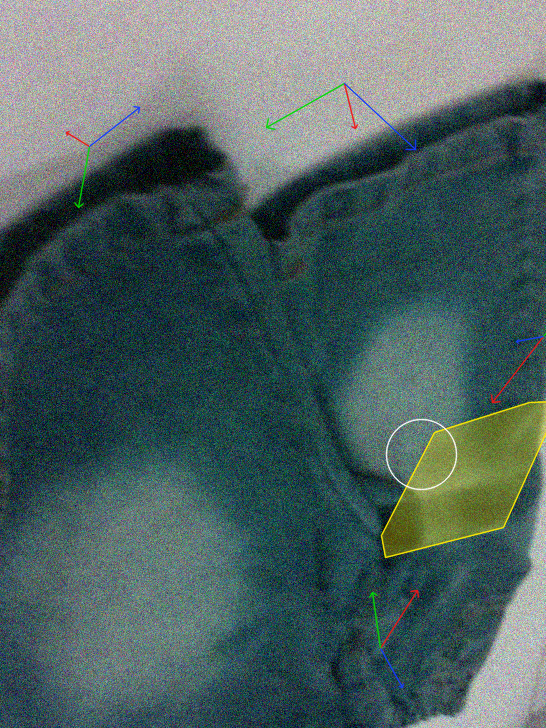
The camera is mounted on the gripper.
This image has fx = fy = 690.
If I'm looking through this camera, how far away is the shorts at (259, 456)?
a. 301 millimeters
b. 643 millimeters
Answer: a. 301 millimeters
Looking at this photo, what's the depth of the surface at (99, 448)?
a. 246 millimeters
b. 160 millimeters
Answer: a. 246 millimeters
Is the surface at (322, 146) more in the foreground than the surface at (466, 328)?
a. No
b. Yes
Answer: b. Yes
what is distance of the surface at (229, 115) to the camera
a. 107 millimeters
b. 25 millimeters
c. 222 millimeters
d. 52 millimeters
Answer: c. 222 millimeters
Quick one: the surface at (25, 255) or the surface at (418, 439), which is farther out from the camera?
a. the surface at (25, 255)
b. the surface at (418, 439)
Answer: b. the surface at (418, 439)
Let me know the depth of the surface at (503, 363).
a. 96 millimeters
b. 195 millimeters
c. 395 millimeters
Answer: c. 395 millimeters
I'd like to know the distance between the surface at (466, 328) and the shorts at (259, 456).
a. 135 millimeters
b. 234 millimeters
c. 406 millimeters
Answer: a. 135 millimeters
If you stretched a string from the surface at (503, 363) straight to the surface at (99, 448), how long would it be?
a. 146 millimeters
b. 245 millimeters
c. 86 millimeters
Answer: b. 245 millimeters
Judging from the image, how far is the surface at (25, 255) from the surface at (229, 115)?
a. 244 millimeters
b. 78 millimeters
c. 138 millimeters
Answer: b. 78 millimeters
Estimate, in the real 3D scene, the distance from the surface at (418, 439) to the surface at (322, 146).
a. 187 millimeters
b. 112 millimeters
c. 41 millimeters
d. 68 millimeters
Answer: a. 187 millimeters
